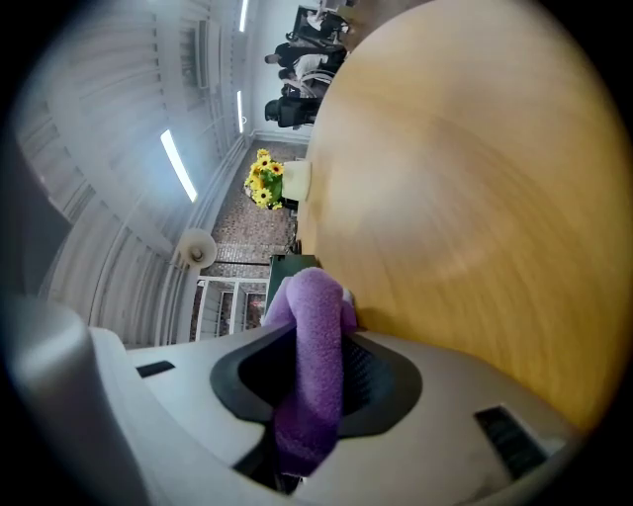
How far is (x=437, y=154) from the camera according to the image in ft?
0.16

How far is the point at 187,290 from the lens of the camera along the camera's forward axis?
2.13 metres

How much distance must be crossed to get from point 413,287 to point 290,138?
5.83 meters

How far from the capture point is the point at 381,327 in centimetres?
8.8

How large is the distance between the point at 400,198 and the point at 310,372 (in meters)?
0.11

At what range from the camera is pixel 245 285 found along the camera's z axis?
7.764ft

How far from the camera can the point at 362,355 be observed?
6.7 centimetres

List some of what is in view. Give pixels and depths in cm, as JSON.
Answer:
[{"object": "tray", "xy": [287, 265], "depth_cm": 24.5}, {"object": "cloth", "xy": [316, 336], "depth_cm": 8.0}]

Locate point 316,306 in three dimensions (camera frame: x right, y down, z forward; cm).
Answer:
(-0.1, 3.5, 8.9)

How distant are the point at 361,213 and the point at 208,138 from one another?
171.70 inches

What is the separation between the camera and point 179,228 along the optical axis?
89.02 inches

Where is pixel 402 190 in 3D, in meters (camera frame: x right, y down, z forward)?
(0.048, -0.034, 0.076)

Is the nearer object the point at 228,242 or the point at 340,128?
the point at 340,128

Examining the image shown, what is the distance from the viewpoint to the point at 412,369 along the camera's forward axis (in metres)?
0.04

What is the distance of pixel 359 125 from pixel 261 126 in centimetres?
570.4

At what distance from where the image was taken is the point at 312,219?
353 millimetres

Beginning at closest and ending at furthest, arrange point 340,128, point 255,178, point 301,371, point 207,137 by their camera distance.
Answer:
1. point 301,371
2. point 340,128
3. point 255,178
4. point 207,137

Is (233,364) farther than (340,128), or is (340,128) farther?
(340,128)
